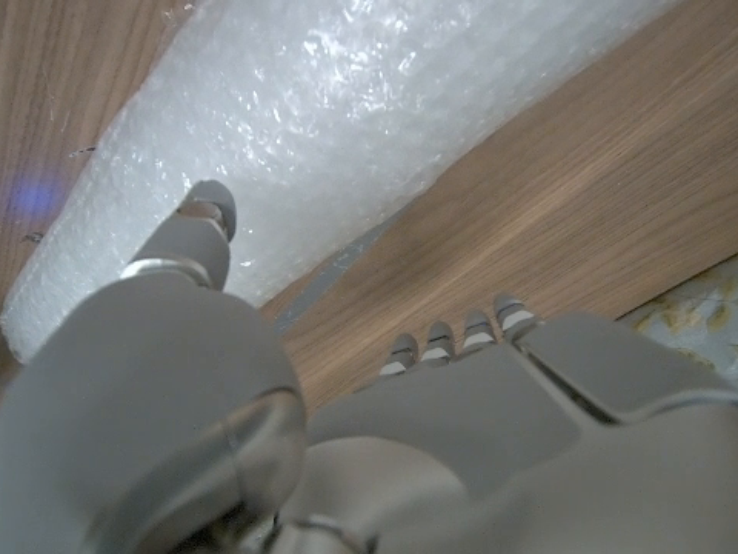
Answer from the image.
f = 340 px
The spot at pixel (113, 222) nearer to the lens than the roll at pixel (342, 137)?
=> no
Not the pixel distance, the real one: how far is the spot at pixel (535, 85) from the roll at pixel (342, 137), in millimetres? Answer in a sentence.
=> The estimated distance from the roll at pixel (342, 137) to the spot at pixel (535, 85) is 78 millimetres.
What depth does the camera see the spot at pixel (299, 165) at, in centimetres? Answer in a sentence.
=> In this image, the depth of the spot at pixel (299, 165) is roughly 13.9 centimetres.
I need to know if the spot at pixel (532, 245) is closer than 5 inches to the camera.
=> no
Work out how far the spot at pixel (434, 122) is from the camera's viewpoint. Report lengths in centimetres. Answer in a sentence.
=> The range from the camera to the spot at pixel (434, 122) is 13.2 centimetres.
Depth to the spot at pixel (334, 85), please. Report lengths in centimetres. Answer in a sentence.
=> Along the camera's viewing axis, the spot at pixel (334, 85) is 12.2 centimetres out.
